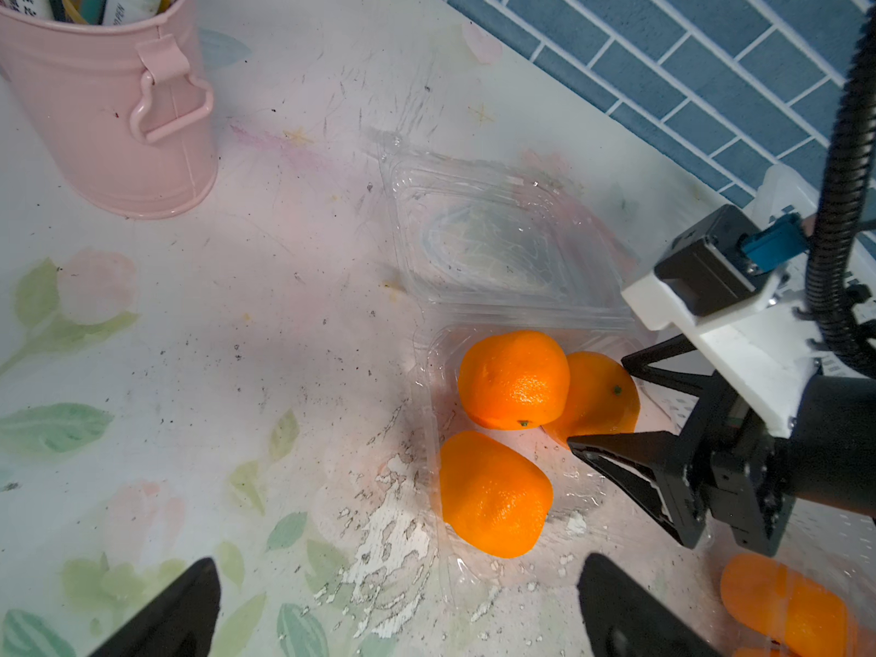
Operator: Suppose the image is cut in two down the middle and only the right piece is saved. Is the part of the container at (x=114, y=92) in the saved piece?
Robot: no
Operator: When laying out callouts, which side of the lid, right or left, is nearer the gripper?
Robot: left
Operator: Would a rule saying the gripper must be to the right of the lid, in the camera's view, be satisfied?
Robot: no
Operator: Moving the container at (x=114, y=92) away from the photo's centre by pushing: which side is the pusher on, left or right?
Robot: right
